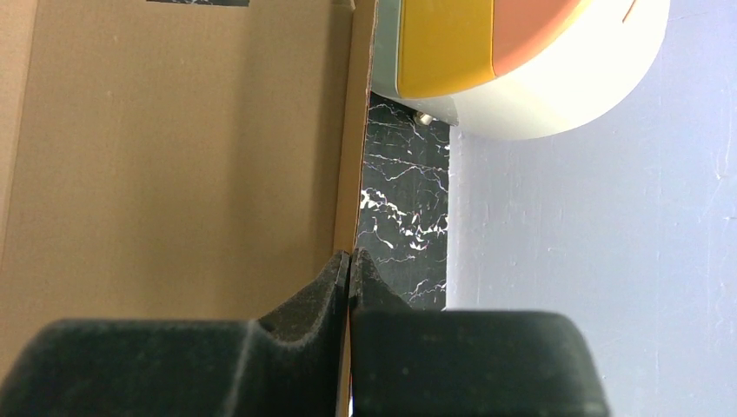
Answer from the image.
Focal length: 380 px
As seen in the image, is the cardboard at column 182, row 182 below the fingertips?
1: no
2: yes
1: no
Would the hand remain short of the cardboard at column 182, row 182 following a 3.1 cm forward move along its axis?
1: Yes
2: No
1: Yes
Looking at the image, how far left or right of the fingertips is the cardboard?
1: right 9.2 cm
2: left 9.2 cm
2: left 9.2 cm
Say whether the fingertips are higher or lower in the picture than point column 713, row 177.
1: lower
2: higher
1: lower
